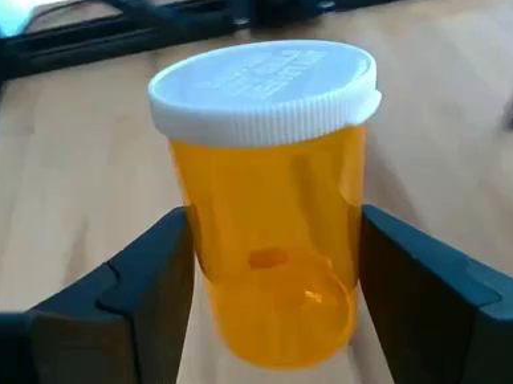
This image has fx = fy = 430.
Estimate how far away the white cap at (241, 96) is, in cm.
8.0
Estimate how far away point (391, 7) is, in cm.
53.4
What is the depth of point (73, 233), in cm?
37.3
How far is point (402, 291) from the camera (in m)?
0.08
